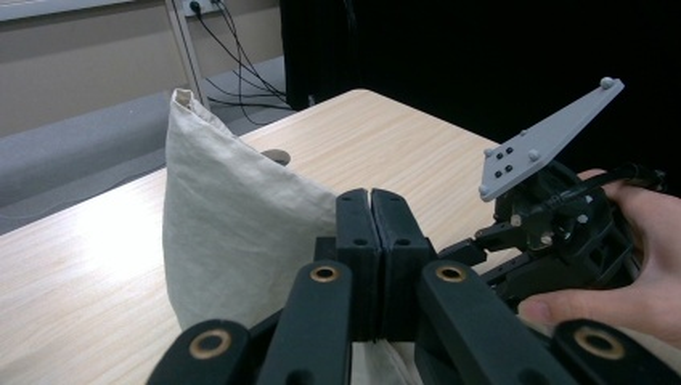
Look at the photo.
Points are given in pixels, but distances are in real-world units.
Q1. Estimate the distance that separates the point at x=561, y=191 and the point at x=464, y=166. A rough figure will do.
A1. 25 centimeters

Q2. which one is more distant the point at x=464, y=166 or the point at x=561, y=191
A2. the point at x=464, y=166

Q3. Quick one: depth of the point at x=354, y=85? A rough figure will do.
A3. 146 centimeters

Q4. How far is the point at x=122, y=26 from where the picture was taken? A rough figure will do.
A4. 130 centimeters

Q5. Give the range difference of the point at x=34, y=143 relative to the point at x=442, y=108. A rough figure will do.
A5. 67 centimeters

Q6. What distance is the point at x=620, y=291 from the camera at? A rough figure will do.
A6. 19 centimeters

